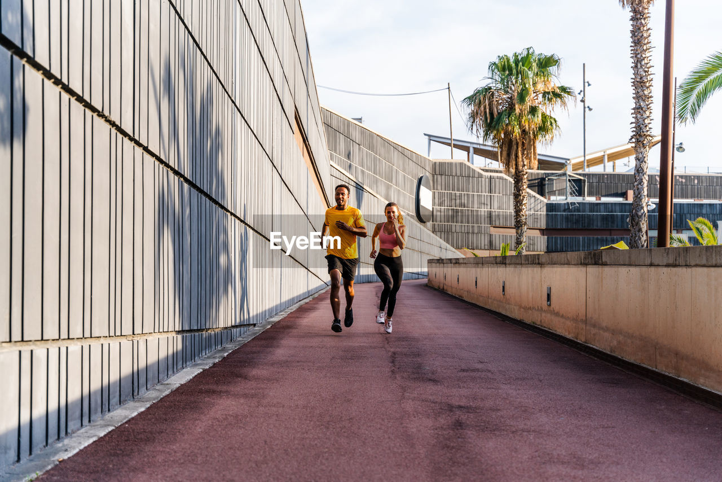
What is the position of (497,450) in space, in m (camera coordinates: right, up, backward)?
(0.73, -1.12, -3.69)

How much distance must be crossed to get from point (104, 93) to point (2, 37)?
1.26 m

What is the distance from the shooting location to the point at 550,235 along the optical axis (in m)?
55.6

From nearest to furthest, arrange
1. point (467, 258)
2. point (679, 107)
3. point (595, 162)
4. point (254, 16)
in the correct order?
point (254, 16)
point (679, 107)
point (467, 258)
point (595, 162)

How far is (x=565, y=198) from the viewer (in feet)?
184

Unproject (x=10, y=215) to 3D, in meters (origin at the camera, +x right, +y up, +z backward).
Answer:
(-1.62, 0.12, -3.18)

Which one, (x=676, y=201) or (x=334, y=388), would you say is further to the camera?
(x=676, y=201)

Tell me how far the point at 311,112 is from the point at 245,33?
1381cm

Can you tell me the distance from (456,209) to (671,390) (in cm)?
5091

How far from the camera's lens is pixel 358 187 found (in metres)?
33.3

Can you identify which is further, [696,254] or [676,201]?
[676,201]

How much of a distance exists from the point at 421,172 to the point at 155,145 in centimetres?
5060

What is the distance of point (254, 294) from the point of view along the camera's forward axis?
402 inches

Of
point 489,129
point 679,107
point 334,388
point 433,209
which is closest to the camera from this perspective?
point 334,388

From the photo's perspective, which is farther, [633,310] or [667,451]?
[633,310]

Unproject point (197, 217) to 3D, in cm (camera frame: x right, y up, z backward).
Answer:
(-161, 24, -677)

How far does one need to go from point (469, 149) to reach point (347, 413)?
64.1 m

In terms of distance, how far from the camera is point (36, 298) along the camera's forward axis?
3.43 meters

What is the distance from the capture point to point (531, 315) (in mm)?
10969

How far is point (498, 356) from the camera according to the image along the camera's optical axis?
7305mm

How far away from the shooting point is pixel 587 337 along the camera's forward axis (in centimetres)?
796

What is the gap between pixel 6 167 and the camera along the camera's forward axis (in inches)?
124

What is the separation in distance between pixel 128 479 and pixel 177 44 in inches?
167
